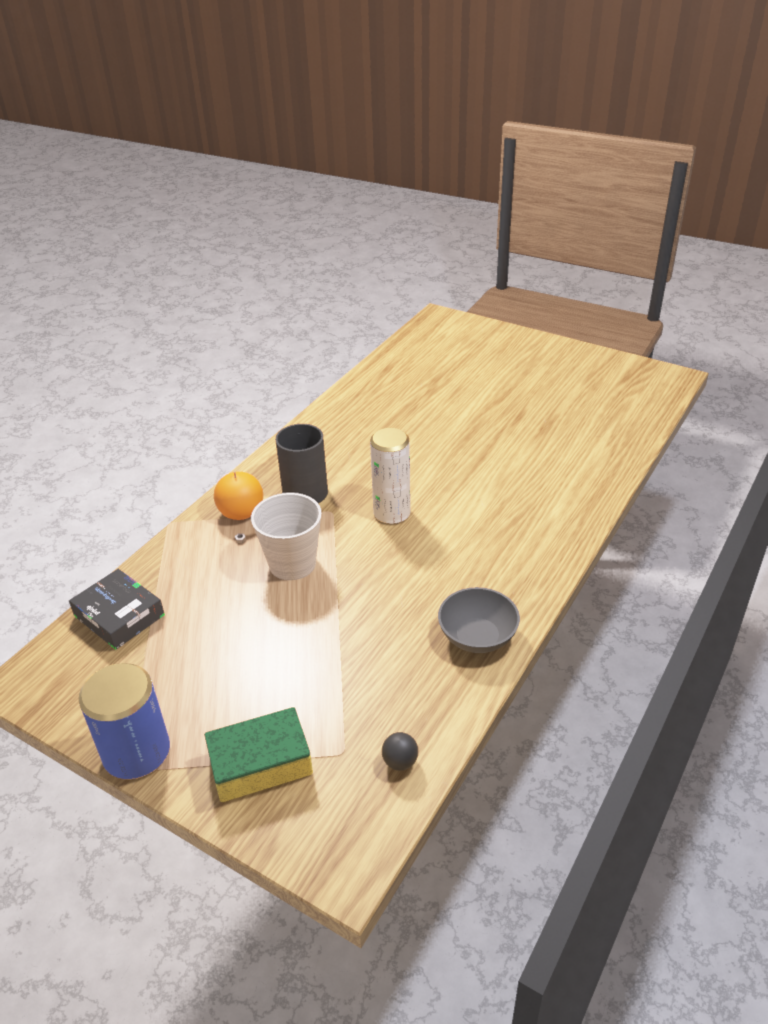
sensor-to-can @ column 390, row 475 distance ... 1.21 metres
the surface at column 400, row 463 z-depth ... 1.20 metres
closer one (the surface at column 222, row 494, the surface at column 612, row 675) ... the surface at column 222, row 494
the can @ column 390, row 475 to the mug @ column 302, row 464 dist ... 0.13 metres
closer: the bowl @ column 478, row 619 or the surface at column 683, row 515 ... the bowl @ column 478, row 619
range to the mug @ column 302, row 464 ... 1.26 metres
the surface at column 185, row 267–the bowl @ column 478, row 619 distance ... 2.71 metres
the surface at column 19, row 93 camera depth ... 4.80 metres
